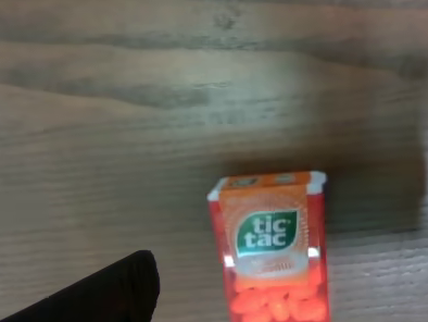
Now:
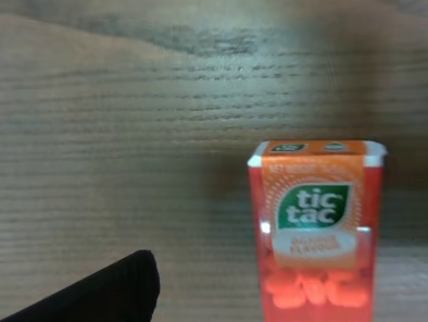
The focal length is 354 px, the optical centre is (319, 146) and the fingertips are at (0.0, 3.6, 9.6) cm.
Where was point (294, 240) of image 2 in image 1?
[253, 263]
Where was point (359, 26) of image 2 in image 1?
[295, 76]
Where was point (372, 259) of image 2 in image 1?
[324, 276]
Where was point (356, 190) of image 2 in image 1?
[303, 215]
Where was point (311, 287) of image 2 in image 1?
[274, 305]
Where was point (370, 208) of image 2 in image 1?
[317, 230]
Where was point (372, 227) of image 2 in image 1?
[321, 247]
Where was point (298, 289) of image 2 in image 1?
[262, 308]
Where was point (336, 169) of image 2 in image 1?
[283, 198]
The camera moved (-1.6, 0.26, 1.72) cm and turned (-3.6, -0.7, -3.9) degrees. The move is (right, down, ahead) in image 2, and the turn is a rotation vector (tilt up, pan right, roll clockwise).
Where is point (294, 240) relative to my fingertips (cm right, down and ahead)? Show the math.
In image 1: (253, 263)
Lens distortion: small
Corrected for the turn = (253, 263) rotated by (3.6, 0.7, 3.9) degrees = (252, 234)
Shift in x = 252 − 294 = -42 px
Pixels from centre = 252 − 319 = -67 px
Depth = (focal length × move right − pixels from centre × move ahead) / shift = (354 × (-1.6) − (-67) × 1.72) / (-42) = (-566.4 − (-115.24)) / (-42) = -451.16 / (-42) = 10.7 cm
Right of the camera = (x − centre x) × depth / focal length = (294 − 319) × 10.7 / 354 = -0.8 cm
Down from the camera = (y − centre y) × depth / focal length = (240 − 146) × 10.7 / 354 = 2.8 cm
From the fingertips = (right, down, depth) − fingertips = (-0.8, 2.8, 10.7) − (0.0, 3.6, 9.6) = (-0.8, -0.8, 1.1) cm
Would the fingertips close on that exact spot? maybe
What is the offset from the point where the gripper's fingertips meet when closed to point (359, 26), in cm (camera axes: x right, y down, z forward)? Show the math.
In image 1: (295, 76)
Lens distortion: small
Corrected for the turn = (295, 76) rotated by (3.6, 0.7, 3.9) degrees = (305, 51)
Shift in x = 305 − 359 = -54 px
Pixels from centre = 305 − 319 = -14 px
Depth = (focal length × move right − pixels from centre × move ahead) / shift = (354 × (-1.6) − (-14) × 1.72) / (-54) = (-566.4 − (-24.08)) / (-54) = -542.32 / (-54) = 10.0 cm
Right of the camera = (x − centre x) × depth / focal length = (359 − 319) × 10.0 / 354 = 1.1 cm
Down from the camera = (y − centre y) × depth / focal length = (26 − 146) × 10.0 / 354 = -3.4 cm
From the fingertips = (right, down, depth) − fingertips = (1.1, -3.4, 10.0) − (0.0, 3.6, 9.6) = (1.1, -7.0, 0.4) cm
Would the fingertips close on that exact spot? no
